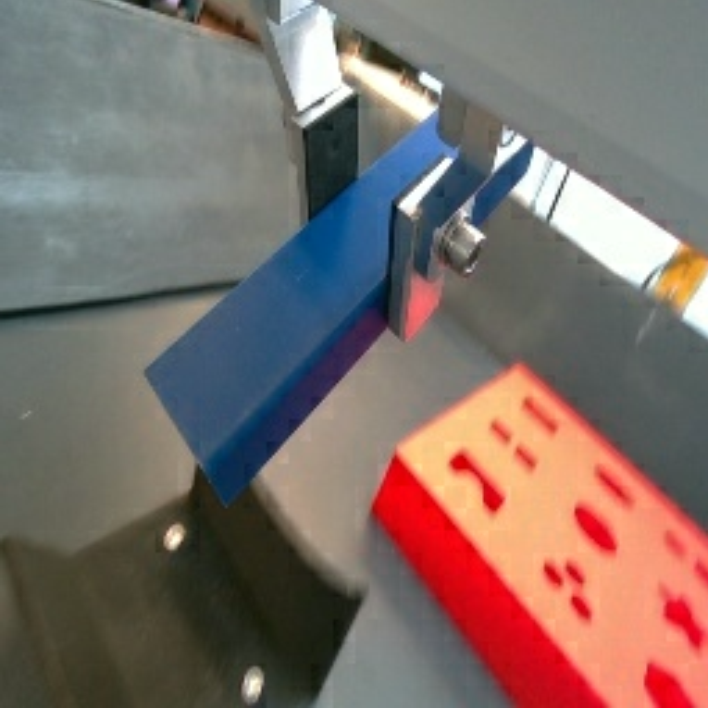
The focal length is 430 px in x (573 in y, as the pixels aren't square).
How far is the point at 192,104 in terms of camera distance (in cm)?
43.9

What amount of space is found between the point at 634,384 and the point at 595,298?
0.084m

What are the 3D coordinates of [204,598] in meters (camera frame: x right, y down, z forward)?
(-0.081, 0.099, 0.232)

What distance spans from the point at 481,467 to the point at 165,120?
375 mm

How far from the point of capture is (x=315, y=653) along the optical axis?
8.40 inches

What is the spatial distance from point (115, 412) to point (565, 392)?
48.2cm

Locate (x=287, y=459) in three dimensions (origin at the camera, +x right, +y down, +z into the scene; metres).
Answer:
(-0.051, 0.060, 0.329)

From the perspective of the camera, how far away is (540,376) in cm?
54.5

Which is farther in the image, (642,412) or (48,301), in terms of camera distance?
(642,412)

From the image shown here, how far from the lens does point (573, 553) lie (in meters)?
0.302

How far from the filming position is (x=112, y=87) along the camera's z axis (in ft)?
1.250

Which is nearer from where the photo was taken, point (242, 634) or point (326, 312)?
point (326, 312)

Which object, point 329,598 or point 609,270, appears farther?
point 609,270

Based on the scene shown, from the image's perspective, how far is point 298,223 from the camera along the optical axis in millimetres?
530

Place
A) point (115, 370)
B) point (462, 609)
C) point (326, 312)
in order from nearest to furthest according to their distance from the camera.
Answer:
point (326, 312) < point (462, 609) < point (115, 370)

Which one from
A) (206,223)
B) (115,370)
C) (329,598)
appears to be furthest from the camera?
(206,223)

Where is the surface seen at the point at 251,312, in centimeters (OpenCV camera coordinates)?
(-2.9, -0.9, 12.1)

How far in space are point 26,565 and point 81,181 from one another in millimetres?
258

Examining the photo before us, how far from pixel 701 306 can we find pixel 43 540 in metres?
0.663

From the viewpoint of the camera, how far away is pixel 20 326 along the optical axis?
31.1 centimetres

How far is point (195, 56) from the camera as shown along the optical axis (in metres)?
0.448

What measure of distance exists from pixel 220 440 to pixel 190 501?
18.5 cm

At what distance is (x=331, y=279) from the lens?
12.5cm
